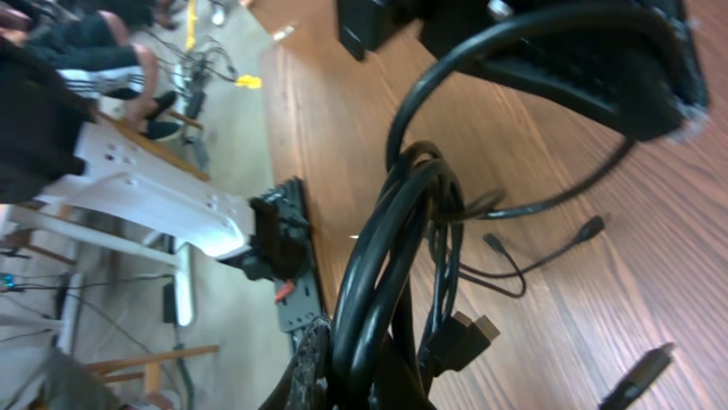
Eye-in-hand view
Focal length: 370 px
From where this photo was taken, how far away is the surface at (354, 376)? I need it in mm.
Answer:
67 mm
Work out how far the surface at (100, 124) is from the camera's viewpoint. I need it in mm.
Answer:
293 mm
How much distance separates the camera from the surface at (125, 58)? I need it in mm.
Answer:
1597 mm
From where the camera stands, is the surface at (139, 96) or the surface at (468, 234) closer?
Answer:
The surface at (468, 234)
If you measured straight from the surface at (276, 331) to the surface at (125, 58) with a ruler, what would you get? I need it in mm.
Answer:
1343 mm
how far is it the surface at (468, 234) to the surface at (139, 96)
I need it in mm.
Answer:
1791 mm
